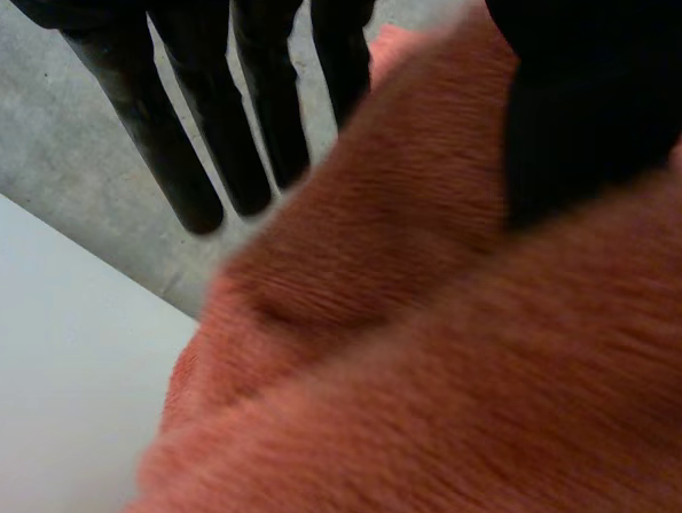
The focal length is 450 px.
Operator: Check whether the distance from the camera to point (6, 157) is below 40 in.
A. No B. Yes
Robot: B. Yes
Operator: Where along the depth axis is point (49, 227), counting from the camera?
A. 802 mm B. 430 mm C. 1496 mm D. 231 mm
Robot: B. 430 mm
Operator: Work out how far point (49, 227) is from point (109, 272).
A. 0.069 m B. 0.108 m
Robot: A. 0.069 m
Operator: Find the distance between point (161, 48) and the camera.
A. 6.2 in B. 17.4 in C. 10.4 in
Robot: B. 17.4 in
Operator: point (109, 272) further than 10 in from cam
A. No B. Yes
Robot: B. Yes
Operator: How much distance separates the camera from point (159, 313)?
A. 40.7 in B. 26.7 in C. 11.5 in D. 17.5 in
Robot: D. 17.5 in
